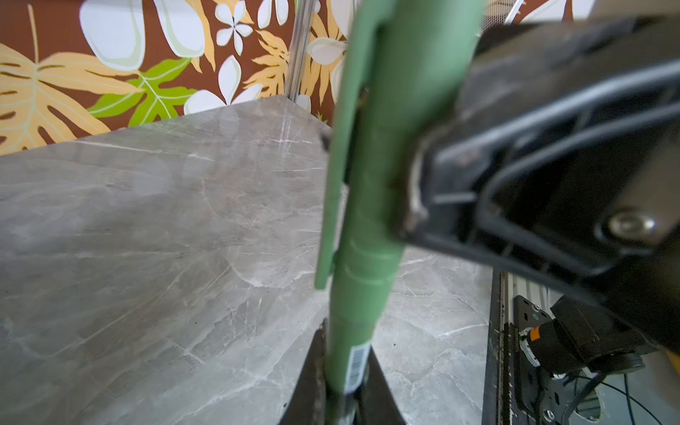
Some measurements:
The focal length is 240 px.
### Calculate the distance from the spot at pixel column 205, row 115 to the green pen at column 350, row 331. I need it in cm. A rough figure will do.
60cm

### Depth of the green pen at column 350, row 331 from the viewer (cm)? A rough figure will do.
6cm

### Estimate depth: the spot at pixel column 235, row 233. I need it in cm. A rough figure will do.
36cm

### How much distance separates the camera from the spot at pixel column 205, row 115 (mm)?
532mm

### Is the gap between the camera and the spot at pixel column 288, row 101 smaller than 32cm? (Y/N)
N

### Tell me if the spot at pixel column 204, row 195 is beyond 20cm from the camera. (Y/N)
Y

